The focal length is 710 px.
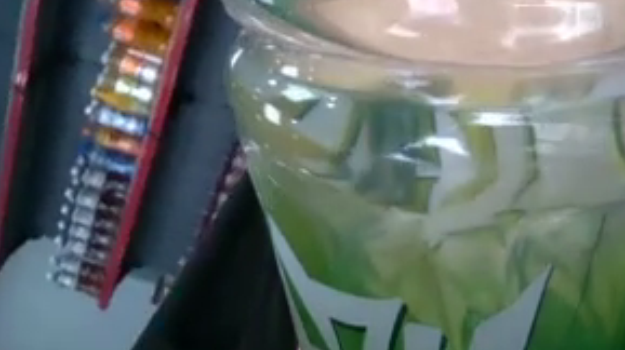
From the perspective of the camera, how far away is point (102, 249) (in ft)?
7.03

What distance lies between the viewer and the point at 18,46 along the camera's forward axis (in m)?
1.84

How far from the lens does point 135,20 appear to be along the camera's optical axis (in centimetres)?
182.9

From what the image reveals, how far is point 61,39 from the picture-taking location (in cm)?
188.8

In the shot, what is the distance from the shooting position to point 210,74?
199.1 cm

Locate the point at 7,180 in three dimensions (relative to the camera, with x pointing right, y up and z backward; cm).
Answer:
(-81.8, -1.1, -206.1)

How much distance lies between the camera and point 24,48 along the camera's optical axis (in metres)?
1.83

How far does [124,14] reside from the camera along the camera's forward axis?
182.5 centimetres

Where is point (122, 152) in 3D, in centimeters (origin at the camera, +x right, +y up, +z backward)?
(-51.8, 6.7, -205.2)

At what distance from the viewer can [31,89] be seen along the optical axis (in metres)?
1.93

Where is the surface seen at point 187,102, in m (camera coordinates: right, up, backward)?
(-0.342, 0.206, -2.034)

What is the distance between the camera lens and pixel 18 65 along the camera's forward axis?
6.107ft
